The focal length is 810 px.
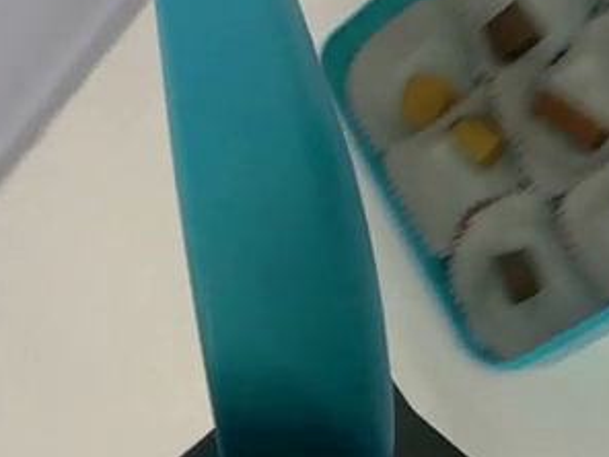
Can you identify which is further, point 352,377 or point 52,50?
point 52,50

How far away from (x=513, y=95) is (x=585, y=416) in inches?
6.15

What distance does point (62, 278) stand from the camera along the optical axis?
0.538 meters

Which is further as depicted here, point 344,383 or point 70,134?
point 70,134

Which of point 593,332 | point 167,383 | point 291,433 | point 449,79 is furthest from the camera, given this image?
point 167,383

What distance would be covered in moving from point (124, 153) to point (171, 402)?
162 mm

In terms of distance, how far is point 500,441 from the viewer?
1.252ft

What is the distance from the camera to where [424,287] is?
40.9cm

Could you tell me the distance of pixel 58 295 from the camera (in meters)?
0.538

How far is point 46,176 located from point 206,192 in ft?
1.703

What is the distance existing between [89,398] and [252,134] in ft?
1.570

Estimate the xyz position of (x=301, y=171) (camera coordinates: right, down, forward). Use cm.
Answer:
(0.0, -0.5, 6.6)

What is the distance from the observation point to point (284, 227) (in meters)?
0.065

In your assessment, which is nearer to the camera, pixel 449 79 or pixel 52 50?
pixel 449 79

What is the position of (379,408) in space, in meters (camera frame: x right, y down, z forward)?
(0.006, 0.015, 0.066)

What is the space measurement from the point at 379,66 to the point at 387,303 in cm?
12.3

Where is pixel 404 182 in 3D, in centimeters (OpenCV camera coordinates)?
(5.1, -2.3, 41.2)

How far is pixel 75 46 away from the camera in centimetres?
56.4

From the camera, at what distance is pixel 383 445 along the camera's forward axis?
67 mm

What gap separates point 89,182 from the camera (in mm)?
537

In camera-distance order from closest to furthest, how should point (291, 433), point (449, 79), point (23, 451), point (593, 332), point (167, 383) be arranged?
point (291, 433), point (593, 332), point (449, 79), point (167, 383), point (23, 451)

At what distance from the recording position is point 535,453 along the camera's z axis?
373 mm

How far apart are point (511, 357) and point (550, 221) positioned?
0.065m
